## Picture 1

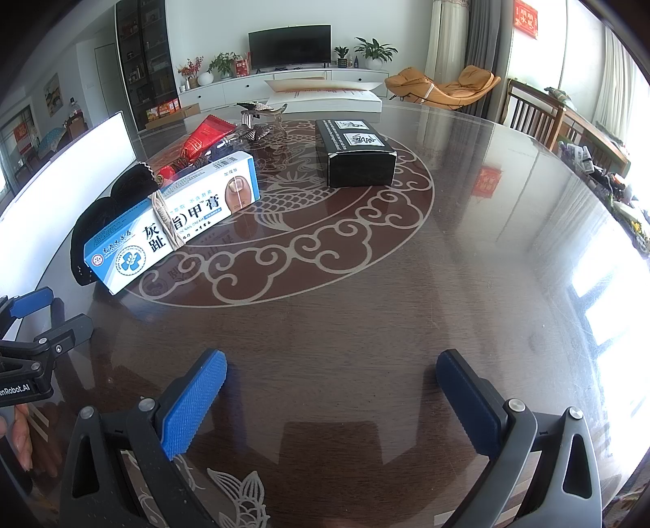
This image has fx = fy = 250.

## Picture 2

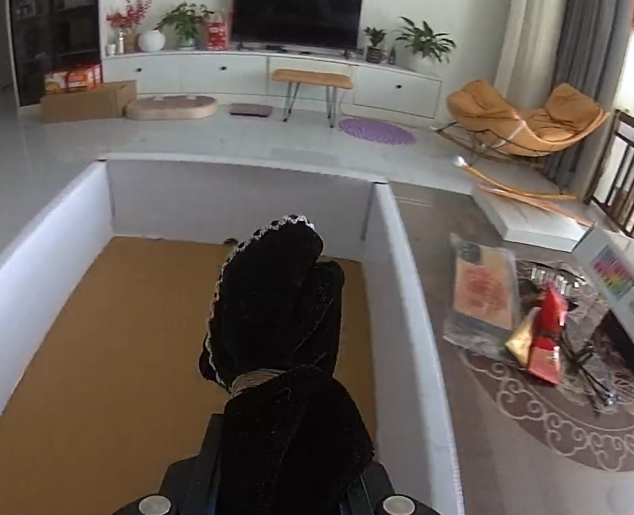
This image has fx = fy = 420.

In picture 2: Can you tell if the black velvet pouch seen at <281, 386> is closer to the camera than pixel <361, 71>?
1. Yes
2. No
1. Yes
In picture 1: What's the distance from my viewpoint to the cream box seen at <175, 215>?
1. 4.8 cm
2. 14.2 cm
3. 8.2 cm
2. 14.2 cm
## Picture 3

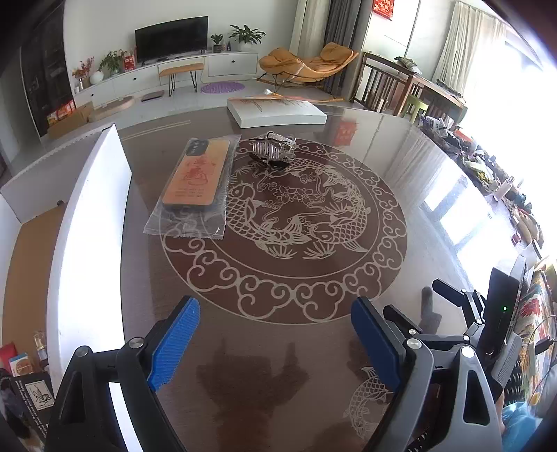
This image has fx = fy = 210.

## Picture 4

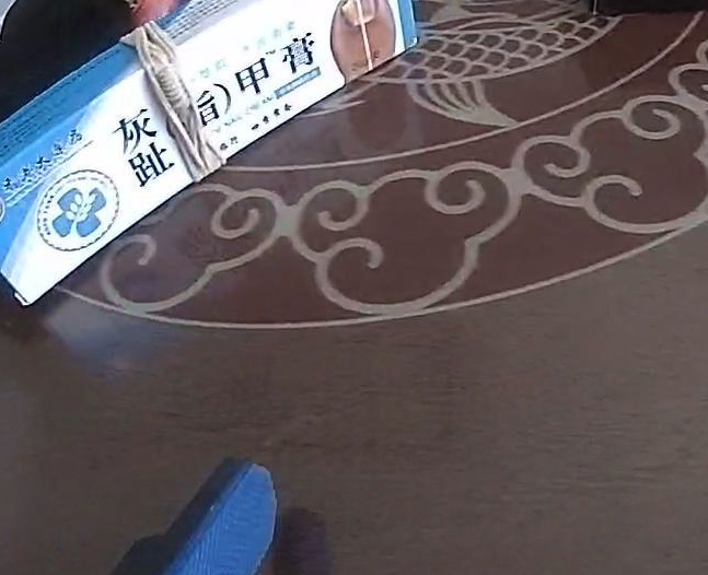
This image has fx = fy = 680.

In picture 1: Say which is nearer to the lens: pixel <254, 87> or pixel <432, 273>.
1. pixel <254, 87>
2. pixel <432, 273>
2. pixel <432, 273>
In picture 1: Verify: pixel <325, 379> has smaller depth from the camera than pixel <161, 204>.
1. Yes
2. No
1. Yes
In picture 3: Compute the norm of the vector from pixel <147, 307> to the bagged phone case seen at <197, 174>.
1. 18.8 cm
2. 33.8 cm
1. 18.8 cm
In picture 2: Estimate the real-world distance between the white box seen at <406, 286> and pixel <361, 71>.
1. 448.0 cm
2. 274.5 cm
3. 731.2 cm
2. 274.5 cm
